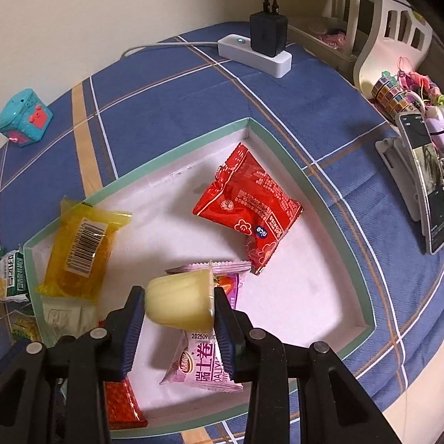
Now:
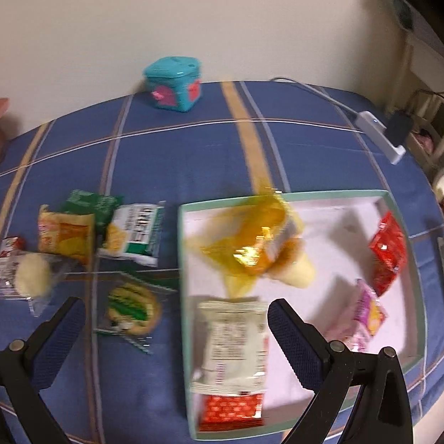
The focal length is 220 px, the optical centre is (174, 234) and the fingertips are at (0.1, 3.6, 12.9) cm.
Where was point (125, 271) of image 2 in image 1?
[16, 309]
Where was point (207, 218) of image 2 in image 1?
[48, 246]
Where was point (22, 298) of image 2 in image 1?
out of view
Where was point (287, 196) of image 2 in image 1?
[101, 194]
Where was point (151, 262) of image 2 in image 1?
[23, 298]
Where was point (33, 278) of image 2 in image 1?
out of view
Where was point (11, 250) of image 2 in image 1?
out of view
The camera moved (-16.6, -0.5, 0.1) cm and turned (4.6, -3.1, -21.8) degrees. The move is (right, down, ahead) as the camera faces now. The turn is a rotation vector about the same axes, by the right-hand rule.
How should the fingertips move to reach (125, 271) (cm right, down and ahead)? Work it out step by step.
Match in image 1: (16, 309)
Lens distortion: too large to triangulate
Depth by eye ~ 23.2 cm
Right of the camera ~ -5.4 cm
Down from the camera ~ 4.0 cm
From the fingertips = (right, down, depth) - fingertips = (-5.4, 4.0, 23.2) - (0.1, 3.6, 12.9) = (-5.5, 0.4, 10.3) cm
Would the fingertips close on that exact spot? no
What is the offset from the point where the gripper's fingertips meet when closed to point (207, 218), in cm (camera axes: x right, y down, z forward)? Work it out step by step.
Match in image 1: (48, 246)
Lens distortion: too large to triangulate
Depth by eye ~ 23.5 cm
Right of the camera = (x - centre x) * depth / focal length = (207 - 174) * 23.5 / 220 = 3.5 cm
Down from the camera = (y - centre y) * depth / focal length = (218 - 234) * 23.5 / 220 = -1.7 cm
From the fingertips = (right, down, depth) - fingertips = (3.5, -1.7, 23.5) - (0.1, 3.6, 12.9) = (3.4, -5.3, 10.6) cm
Would the fingertips close on that exact spot? no
